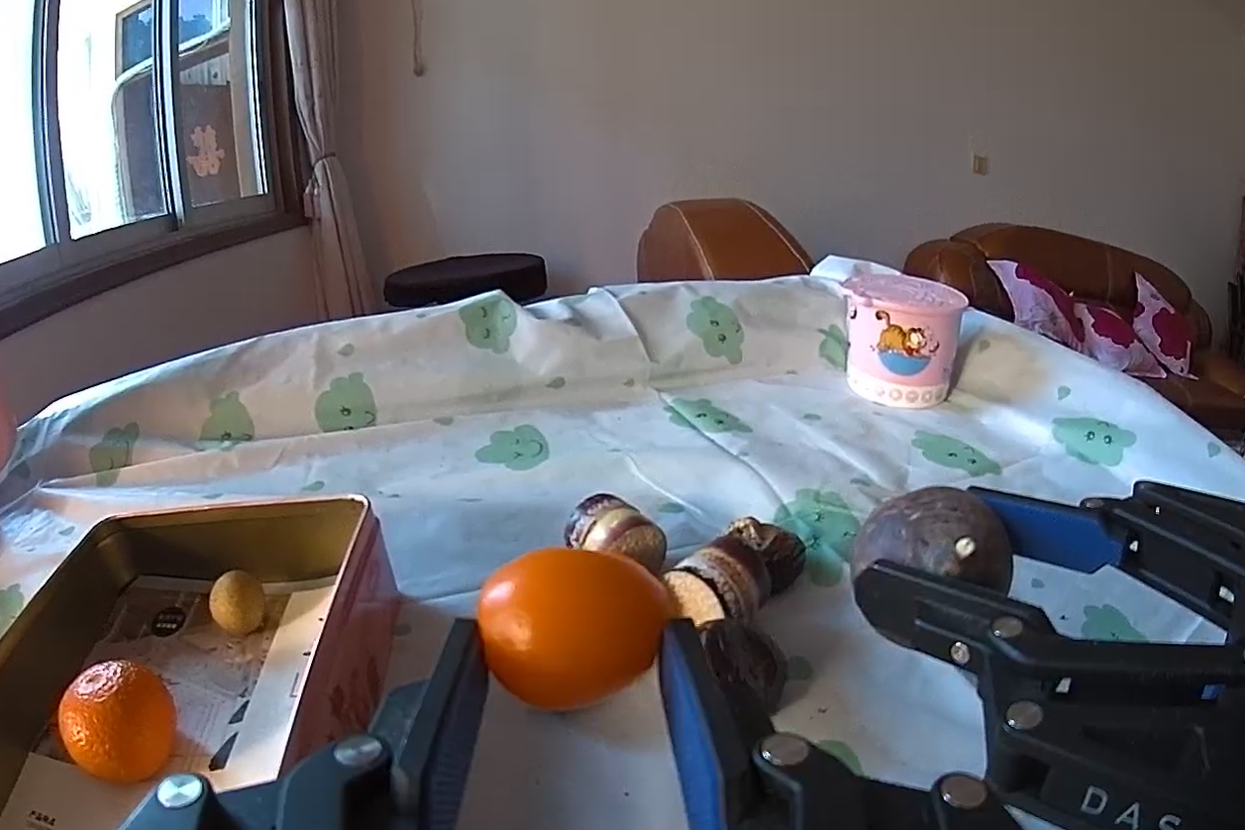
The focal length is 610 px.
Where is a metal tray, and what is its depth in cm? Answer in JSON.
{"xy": [294, 531], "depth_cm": 23.4}
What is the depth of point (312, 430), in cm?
39.0
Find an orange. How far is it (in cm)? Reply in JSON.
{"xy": [570, 625], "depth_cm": 10.6}
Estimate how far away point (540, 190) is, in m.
2.26
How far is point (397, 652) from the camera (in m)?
0.22
